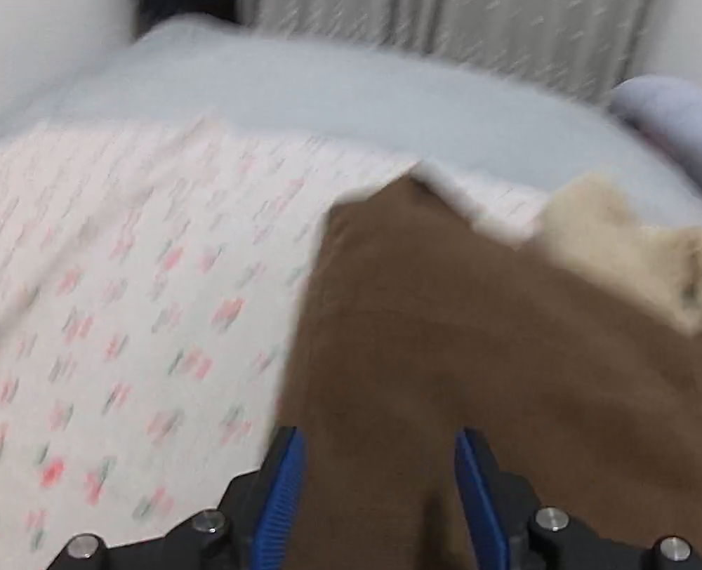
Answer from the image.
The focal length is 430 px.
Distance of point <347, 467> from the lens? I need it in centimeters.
About 14.0 centimeters
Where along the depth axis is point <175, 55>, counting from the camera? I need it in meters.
About 0.858 meters
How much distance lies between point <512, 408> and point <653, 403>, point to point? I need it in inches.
About 3.1 inches
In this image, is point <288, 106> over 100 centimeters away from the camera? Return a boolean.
False
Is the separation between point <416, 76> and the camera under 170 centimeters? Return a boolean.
True
